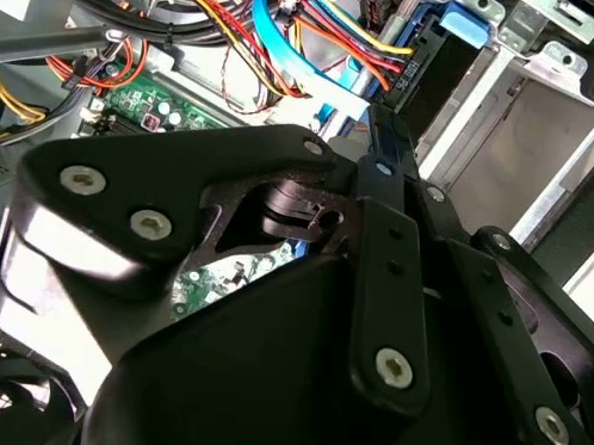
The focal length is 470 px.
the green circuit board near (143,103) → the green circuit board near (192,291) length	15.2 cm
